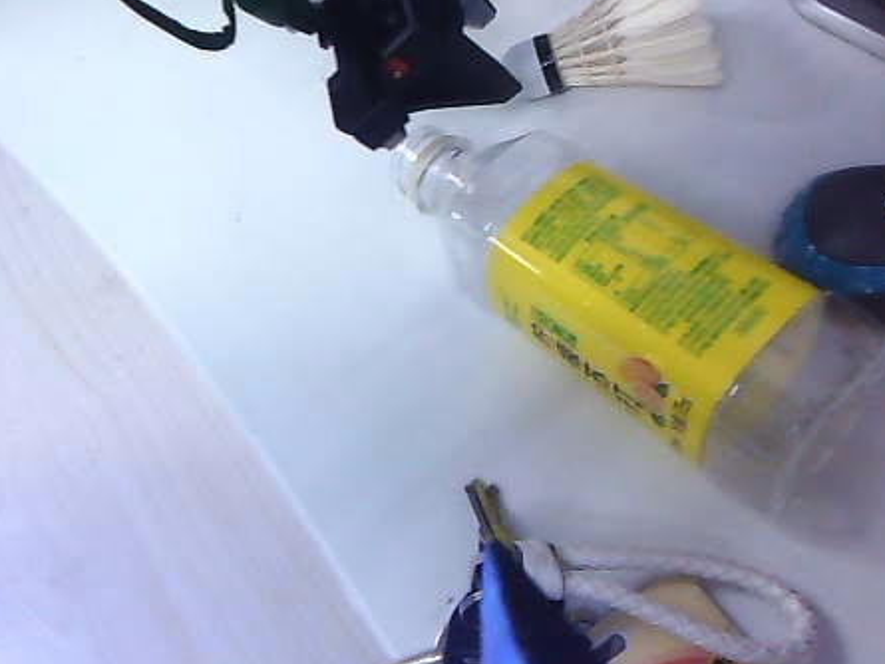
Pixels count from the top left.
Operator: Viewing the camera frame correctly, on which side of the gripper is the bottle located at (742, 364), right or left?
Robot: Right
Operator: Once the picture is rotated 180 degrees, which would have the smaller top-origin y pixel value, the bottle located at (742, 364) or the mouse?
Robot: The bottle
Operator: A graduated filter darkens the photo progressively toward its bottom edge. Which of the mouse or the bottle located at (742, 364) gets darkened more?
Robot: The bottle
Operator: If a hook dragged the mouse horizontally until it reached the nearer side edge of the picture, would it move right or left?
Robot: Right
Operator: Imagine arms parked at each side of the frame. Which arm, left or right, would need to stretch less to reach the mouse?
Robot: Right
